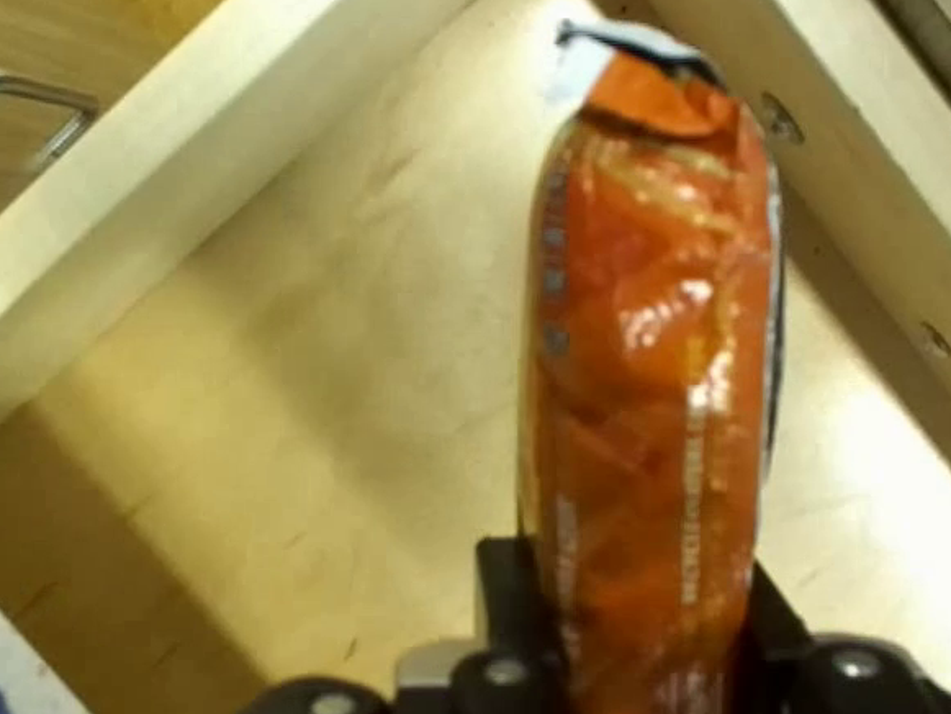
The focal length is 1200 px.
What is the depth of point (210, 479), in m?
0.311
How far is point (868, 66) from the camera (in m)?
0.186
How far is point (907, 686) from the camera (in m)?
0.122
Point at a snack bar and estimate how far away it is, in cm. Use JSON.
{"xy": [649, 341], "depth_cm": 13.0}
